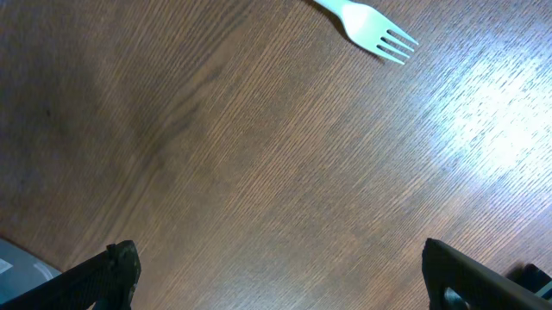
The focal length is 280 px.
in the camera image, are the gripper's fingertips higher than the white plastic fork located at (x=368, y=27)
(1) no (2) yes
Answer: 1
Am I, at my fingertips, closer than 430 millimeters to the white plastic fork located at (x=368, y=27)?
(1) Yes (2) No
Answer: 1
